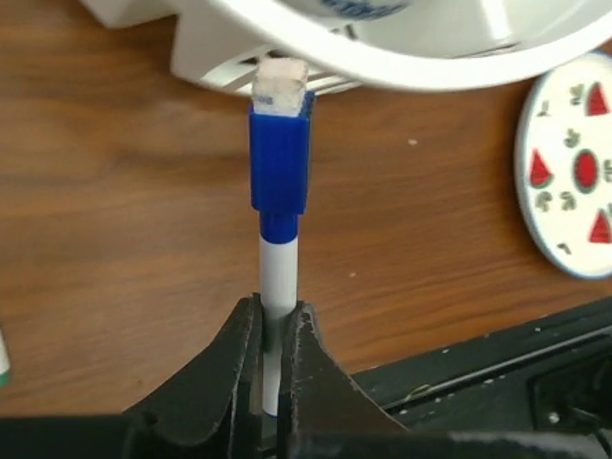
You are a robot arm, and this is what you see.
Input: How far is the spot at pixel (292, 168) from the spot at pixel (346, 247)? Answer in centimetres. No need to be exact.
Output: 27 centimetres
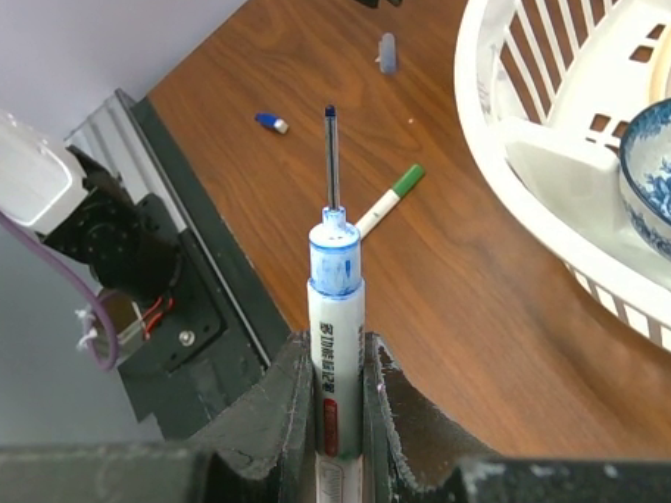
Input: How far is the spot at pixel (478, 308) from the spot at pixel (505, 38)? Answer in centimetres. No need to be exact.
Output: 18 centimetres
